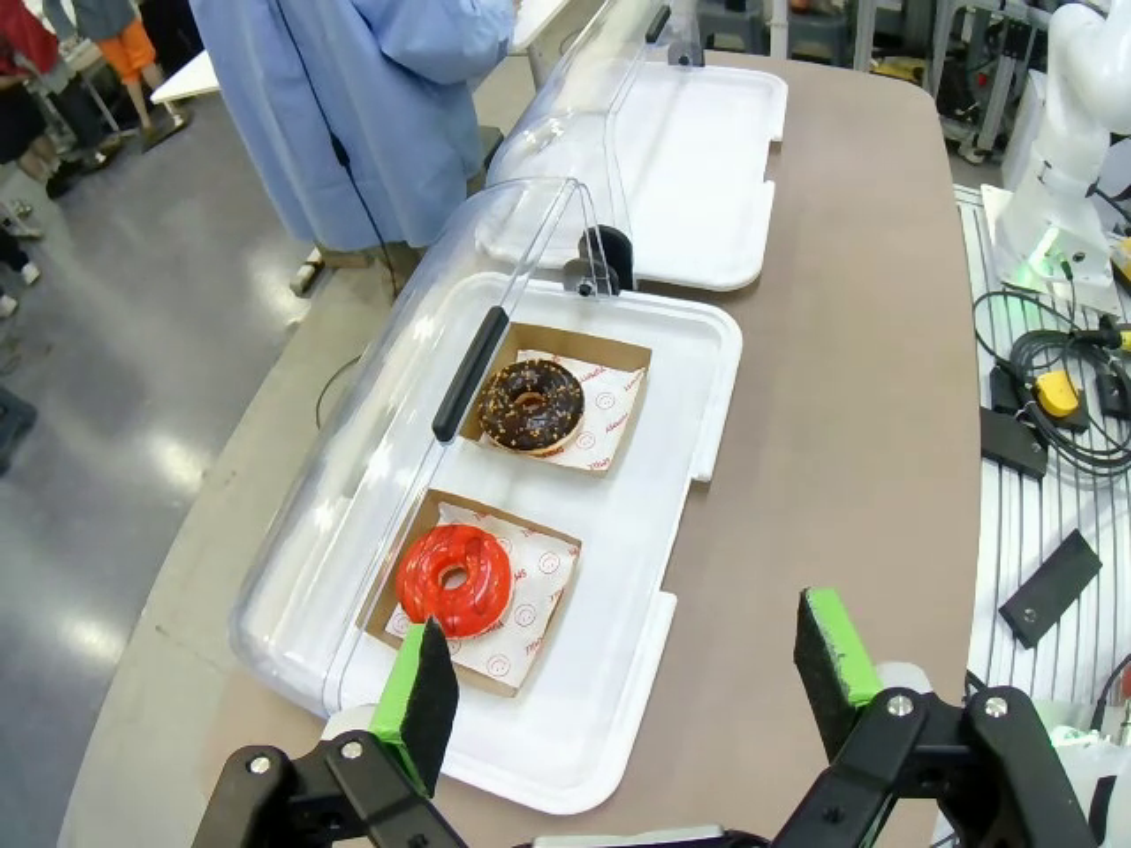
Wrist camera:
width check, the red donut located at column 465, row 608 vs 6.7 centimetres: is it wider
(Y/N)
Y
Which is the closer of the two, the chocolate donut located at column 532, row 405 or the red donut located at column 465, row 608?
red donut
